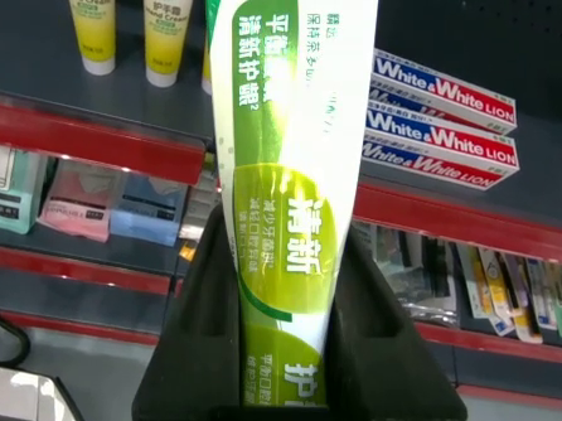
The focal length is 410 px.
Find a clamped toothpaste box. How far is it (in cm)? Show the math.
Location: (413, 143)
Edge pixels: (433, 177), (447, 121)
Size in pixels = sqrt((447 - 433)**2 + (177 - 121)**2) = 58 px
True size ~ 5.3 cm
Depth = focal length * true size / size in pixels = 410 * 5.3 / 58 = 37.5 cm
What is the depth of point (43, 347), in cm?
115.0
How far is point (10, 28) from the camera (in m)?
0.368
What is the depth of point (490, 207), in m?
0.408
